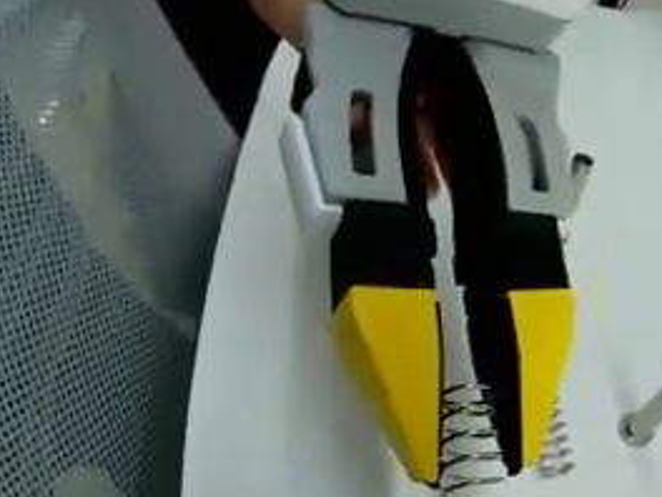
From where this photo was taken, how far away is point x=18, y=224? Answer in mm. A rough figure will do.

198

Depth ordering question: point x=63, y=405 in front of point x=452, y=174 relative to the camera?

no

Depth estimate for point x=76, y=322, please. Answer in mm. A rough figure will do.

217

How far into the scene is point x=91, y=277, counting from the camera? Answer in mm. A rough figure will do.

230

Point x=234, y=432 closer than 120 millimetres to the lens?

no

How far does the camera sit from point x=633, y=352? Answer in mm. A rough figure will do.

228

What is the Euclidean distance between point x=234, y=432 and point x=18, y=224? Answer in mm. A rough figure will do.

129

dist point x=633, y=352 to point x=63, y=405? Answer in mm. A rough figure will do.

267

